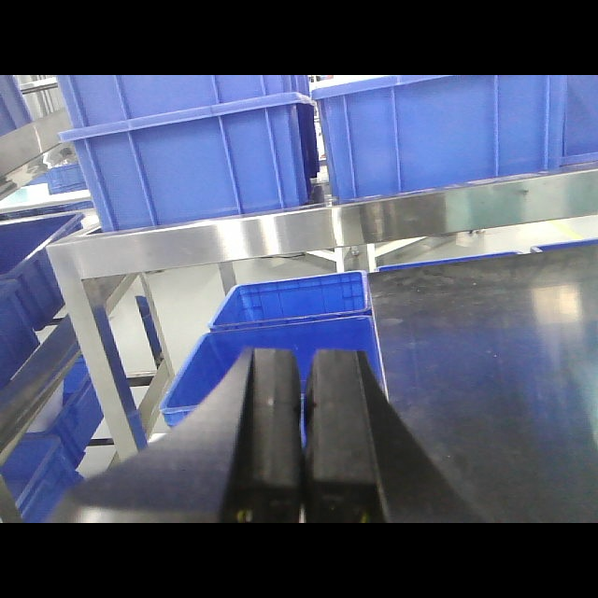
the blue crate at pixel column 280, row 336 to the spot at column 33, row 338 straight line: 562 millimeters
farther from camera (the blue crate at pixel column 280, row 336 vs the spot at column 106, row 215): the blue crate at pixel column 280, row 336
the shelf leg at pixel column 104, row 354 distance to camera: 740 millimeters
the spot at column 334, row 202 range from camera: 670 millimeters
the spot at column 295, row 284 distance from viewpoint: 1397 millimeters
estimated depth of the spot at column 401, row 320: 501 millimeters
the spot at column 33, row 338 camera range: 1045 millimeters
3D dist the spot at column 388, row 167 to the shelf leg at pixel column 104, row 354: 525 millimeters
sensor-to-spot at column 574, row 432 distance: 311 millimeters
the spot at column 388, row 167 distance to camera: 664 millimeters
